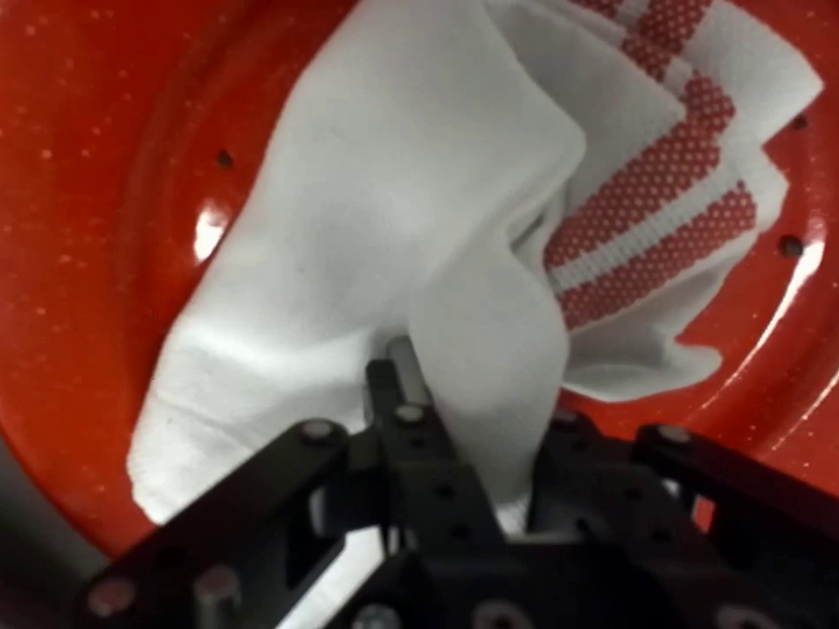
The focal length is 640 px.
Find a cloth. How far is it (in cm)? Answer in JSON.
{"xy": [518, 193], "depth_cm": 13.7}
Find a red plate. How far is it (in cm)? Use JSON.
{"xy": [121, 94], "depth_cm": 13.3}
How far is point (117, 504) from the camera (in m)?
0.174
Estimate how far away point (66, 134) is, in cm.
13.3
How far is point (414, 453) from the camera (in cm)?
11.4
